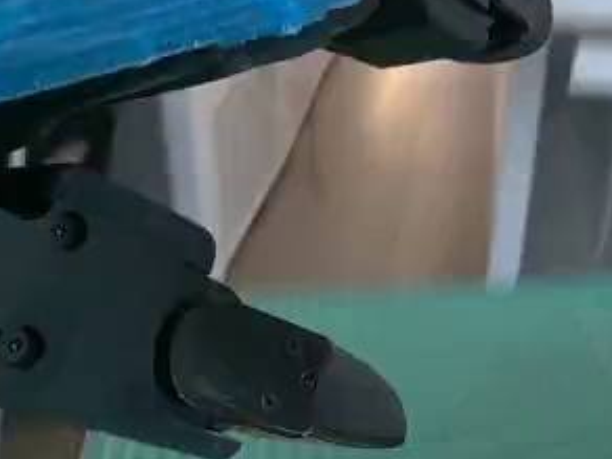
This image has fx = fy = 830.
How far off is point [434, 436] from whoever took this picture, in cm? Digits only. 36.9
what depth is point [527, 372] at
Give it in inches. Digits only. 16.1
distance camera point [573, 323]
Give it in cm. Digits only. 44.5
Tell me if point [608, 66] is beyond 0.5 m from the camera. yes
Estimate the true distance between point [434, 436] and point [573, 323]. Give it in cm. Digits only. 12.5
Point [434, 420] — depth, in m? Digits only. 0.378
